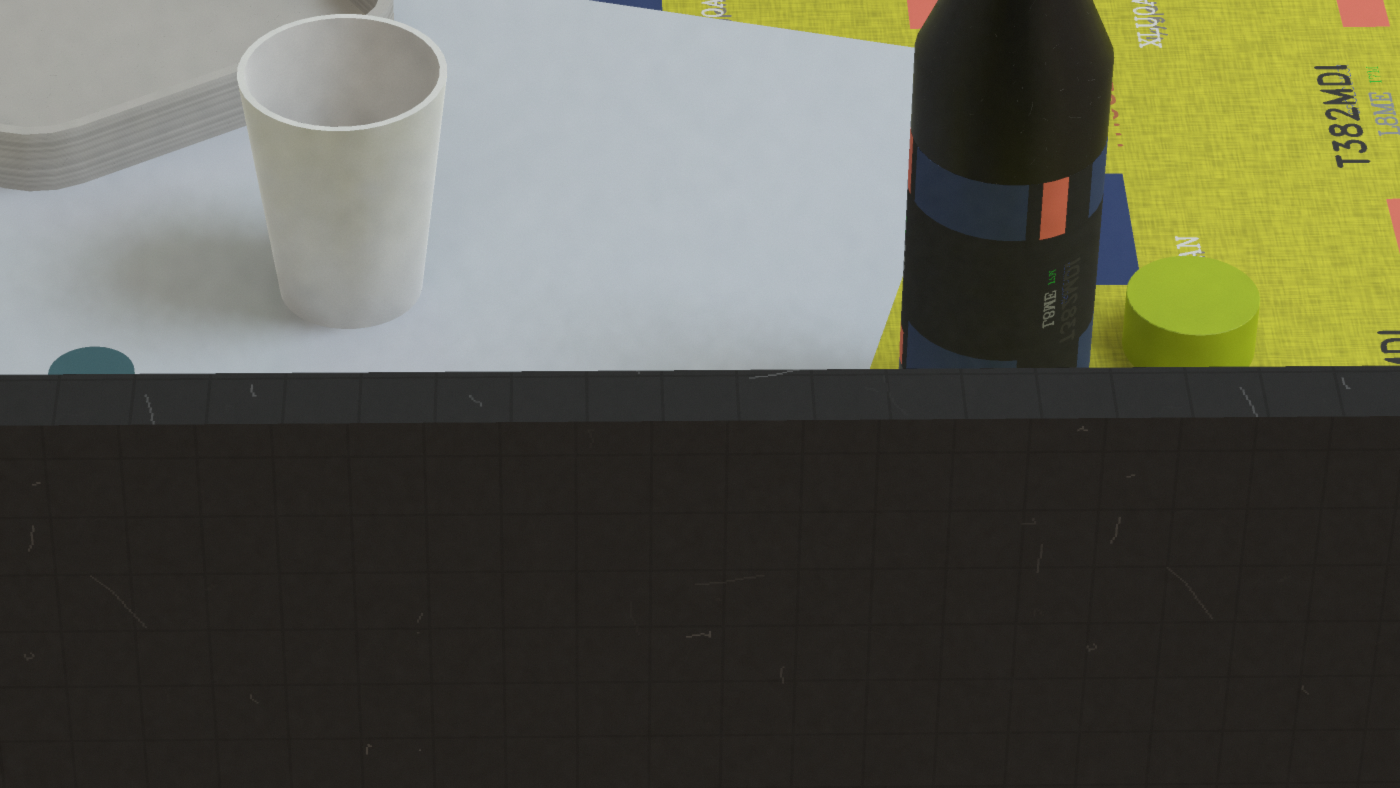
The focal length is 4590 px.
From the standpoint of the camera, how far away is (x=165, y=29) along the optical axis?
2.082 metres

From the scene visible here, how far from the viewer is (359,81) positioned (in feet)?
6.281

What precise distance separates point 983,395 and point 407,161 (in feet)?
2.550

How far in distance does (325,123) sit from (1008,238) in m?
0.327

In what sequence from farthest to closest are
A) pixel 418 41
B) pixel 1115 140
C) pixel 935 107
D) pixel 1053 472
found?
1. pixel 1115 140
2. pixel 418 41
3. pixel 935 107
4. pixel 1053 472

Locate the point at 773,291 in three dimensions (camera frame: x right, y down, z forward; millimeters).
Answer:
(31, -43, 1936)

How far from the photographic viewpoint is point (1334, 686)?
1161mm

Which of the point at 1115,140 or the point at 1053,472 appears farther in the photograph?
the point at 1115,140

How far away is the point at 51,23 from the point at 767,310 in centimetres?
38.4

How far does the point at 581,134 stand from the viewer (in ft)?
6.647

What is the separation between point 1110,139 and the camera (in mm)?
2029

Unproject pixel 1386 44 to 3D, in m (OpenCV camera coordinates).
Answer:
(0.313, -0.159, 2.091)

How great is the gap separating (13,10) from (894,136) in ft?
1.341

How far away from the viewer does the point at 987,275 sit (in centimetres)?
176.7

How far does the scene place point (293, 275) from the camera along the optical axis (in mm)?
1901

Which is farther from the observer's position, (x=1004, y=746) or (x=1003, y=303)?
(x=1003, y=303)

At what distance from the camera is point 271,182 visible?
73.67 inches

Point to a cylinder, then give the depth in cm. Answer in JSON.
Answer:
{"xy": [1190, 314], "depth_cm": 188.2}
